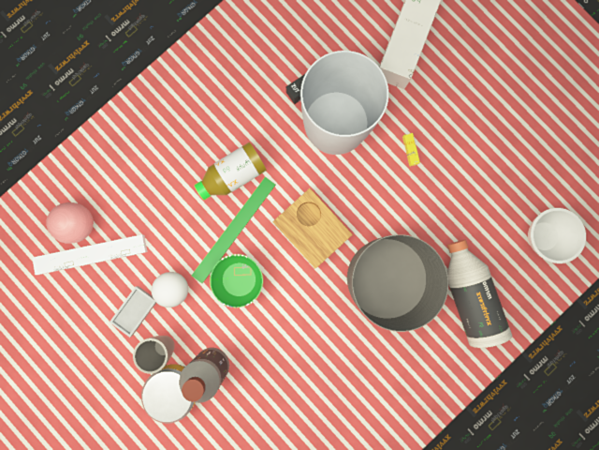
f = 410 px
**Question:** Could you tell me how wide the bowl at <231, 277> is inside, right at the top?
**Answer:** 8 cm

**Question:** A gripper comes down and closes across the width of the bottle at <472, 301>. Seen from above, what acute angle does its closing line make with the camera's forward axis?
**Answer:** 72°

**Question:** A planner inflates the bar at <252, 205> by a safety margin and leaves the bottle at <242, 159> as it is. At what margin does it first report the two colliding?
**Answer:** 1 cm

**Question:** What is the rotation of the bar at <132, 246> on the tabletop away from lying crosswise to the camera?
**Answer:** 12°

